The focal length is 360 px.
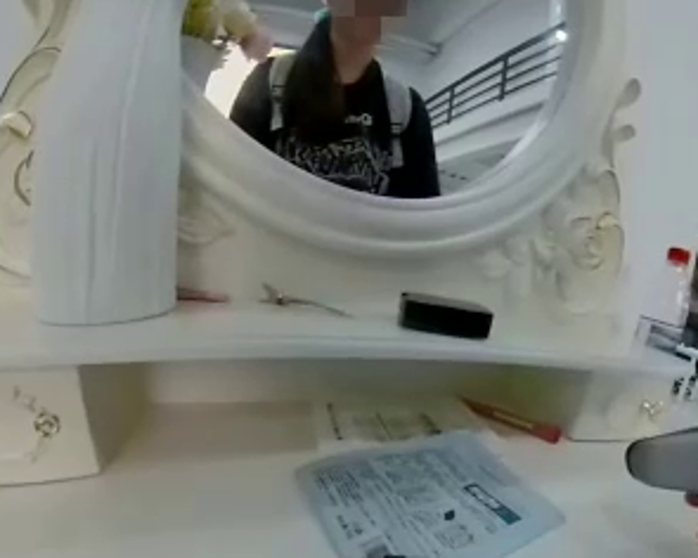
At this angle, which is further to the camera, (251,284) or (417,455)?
(251,284)

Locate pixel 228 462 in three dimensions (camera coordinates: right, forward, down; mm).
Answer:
(-80, 202, 112)

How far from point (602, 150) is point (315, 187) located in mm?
327

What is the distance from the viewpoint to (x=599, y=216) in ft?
1.25

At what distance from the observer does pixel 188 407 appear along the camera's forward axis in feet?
0.88

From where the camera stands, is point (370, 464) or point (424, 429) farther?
point (424, 429)

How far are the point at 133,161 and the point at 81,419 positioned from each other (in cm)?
14.2

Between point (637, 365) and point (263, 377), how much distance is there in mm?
329

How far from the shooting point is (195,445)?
0.708 feet

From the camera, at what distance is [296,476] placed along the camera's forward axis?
0.19 meters

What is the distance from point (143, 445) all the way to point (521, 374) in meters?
0.34

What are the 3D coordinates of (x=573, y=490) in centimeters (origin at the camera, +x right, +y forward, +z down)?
(16.4, 19.5, 14.3)

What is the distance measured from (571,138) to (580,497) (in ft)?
1.14

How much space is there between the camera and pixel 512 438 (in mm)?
269

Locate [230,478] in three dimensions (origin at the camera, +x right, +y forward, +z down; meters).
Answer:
(-0.074, 0.186, 0.115)

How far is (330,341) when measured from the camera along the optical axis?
195 mm

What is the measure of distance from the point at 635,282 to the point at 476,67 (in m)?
4.41

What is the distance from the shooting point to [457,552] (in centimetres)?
13.7

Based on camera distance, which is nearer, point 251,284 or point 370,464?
point 370,464

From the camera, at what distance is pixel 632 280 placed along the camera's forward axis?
0.41 metres

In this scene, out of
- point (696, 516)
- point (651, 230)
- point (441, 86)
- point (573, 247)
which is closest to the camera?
point (696, 516)

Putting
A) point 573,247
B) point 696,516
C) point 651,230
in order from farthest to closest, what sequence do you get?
point 651,230 > point 573,247 > point 696,516

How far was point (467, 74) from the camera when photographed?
4.03 m
